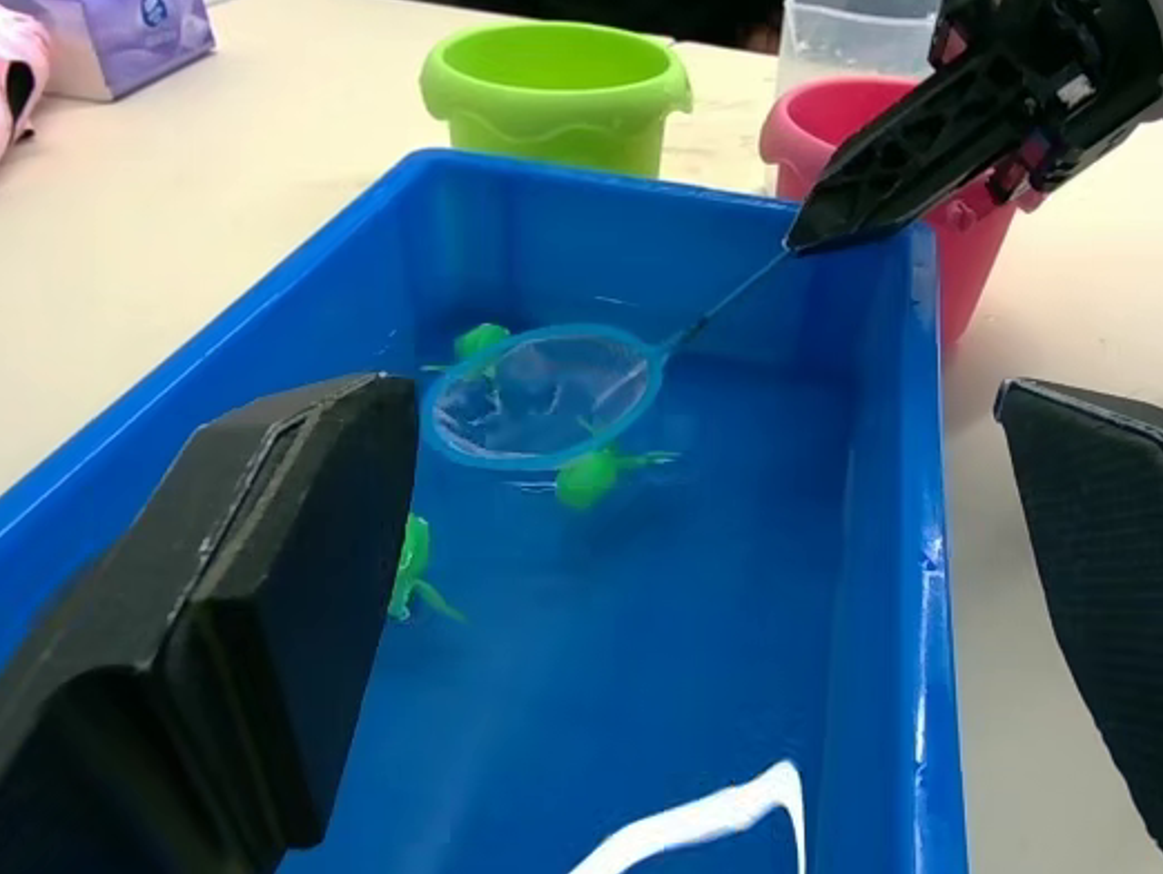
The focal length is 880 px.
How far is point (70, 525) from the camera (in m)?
0.181
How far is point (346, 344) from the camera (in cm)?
27.8
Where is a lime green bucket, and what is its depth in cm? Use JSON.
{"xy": [582, 94], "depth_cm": 33.6}
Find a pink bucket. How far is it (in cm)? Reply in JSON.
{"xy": [963, 232], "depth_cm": 27.1}
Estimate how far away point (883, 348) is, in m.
0.243
